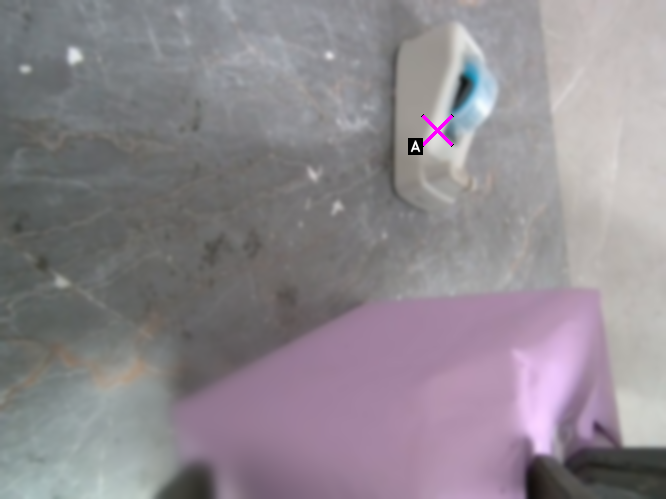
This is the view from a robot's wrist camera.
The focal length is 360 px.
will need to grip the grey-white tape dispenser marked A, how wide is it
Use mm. 66 millimetres
